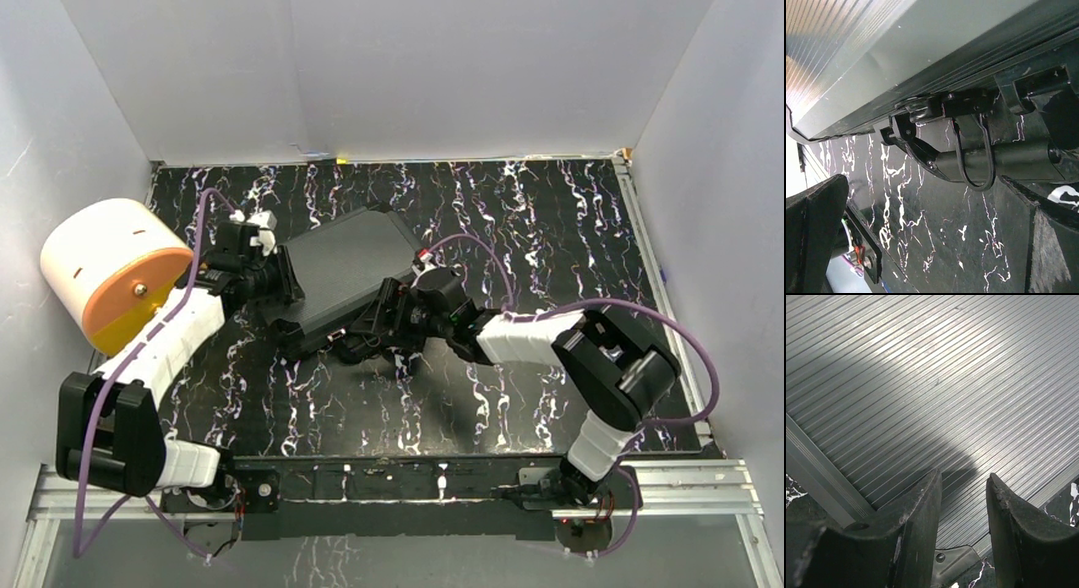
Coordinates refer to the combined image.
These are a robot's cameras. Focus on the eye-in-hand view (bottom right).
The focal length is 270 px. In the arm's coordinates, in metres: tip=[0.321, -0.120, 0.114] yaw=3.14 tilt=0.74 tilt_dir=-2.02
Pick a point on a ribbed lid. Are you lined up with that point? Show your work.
Ribbed lid: at (956, 387)
Going straight down, the gripper lands at: (958, 473)
Gap right in the picture: about -0.001 m
Gap up in the picture: about 0.049 m
Picture right, in the arm's axes = (cos(yaw), sin(yaw)) = (cos(3.14), sin(3.14)) = (-1.000, 0.002)
Picture up, in the arm's axes = (-sin(yaw), cos(yaw)) = (-0.002, -1.000)
Move = gap right * picture right + gap up * picture up = -0.001 * (-1.000, 0.002) + 0.049 * (-0.002, -1.000) = (0.001, -0.049) m
New position = tip + move = (0.321, -0.120) + (0.001, -0.049) = (0.322, -0.169) m
Distance to move = sqrt(0.001^2 + (-0.049)^2) = 0.049 m
Lined up (within 0.02 m)? 0.049 >= 0.02, so no
